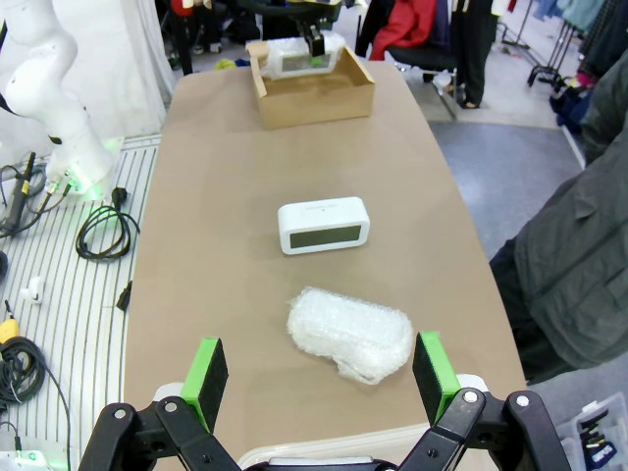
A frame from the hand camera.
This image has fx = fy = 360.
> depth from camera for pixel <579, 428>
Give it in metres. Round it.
1.07 metres
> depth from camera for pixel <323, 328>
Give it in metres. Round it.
0.42 metres
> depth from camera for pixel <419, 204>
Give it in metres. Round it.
0.63 metres
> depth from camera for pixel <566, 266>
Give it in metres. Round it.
0.52 metres
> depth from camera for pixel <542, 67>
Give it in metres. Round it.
2.58 metres
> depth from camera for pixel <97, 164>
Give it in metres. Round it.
0.80 metres
